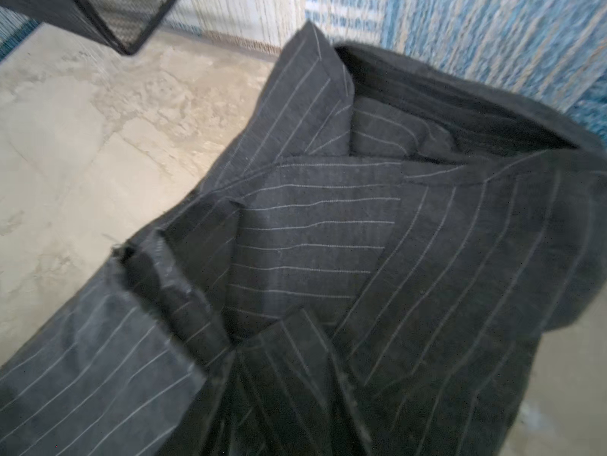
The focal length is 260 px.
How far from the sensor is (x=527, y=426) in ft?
0.414

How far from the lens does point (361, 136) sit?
0.173 metres

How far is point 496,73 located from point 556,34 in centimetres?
3.1

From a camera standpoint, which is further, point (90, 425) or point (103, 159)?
point (103, 159)

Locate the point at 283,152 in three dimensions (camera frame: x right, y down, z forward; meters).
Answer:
(-0.013, -0.044, 0.160)

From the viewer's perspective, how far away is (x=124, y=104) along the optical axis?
23.7cm

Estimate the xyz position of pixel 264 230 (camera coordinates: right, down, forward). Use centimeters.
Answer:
(-2.4, 0.1, 15.5)

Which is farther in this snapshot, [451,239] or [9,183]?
[9,183]

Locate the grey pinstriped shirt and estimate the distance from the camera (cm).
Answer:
(315, 236), 15.3 cm

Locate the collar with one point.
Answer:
(453, 110)

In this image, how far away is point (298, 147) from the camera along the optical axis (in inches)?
6.36

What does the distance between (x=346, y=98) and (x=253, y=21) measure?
0.151m

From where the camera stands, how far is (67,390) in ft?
0.354

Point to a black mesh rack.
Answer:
[110,24]

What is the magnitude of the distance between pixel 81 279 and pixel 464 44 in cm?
30.9

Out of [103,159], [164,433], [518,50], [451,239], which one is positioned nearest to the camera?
[164,433]

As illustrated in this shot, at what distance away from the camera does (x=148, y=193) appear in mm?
194

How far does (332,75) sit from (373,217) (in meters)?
0.085

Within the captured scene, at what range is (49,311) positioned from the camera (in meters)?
0.168

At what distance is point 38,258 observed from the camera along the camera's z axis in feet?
0.606
